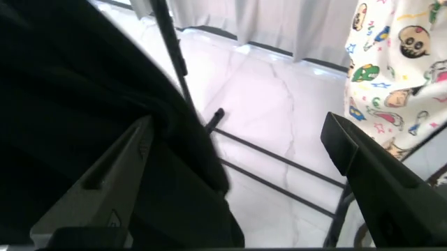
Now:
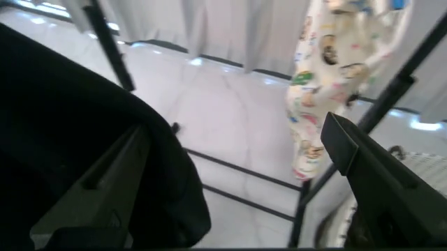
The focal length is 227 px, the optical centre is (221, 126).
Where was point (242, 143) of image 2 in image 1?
[285, 133]
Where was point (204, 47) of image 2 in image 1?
[254, 34]
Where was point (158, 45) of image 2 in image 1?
[207, 31]
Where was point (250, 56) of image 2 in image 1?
[301, 45]
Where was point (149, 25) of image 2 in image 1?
[200, 10]
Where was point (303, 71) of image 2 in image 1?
[366, 64]
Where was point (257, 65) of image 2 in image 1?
[307, 54]
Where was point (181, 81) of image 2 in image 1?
[229, 68]
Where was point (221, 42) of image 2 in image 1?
[272, 29]
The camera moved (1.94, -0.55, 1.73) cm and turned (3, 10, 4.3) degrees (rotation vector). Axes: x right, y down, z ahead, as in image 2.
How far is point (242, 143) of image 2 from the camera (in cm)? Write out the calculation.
Match in image 1: (285, 133)
Lens distortion: small
Corrected for the turn = (285, 133) rotated by (-3, -10, -4.3) degrees = (245, 141)
Shift in x = 245 - 242 = 3 px, too small to triangulate
Depth ≈ 120.2 cm
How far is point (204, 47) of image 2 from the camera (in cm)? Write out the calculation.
Match in image 1: (254, 34)
Lens distortion: small
Corrected for the turn = (254, 34) rotated by (-3, -10, -4.3) degrees = (208, 48)
Shift in x = 208 - 204 = 4 px, too small to triangulate
Depth ≈ 155.9 cm
